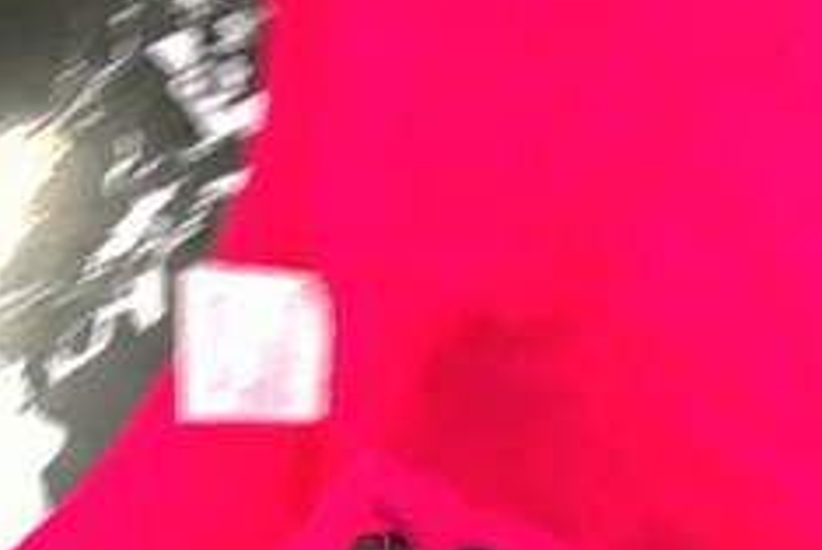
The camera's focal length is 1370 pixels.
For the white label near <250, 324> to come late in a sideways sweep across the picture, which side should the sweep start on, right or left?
right
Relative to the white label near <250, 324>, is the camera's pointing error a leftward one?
no
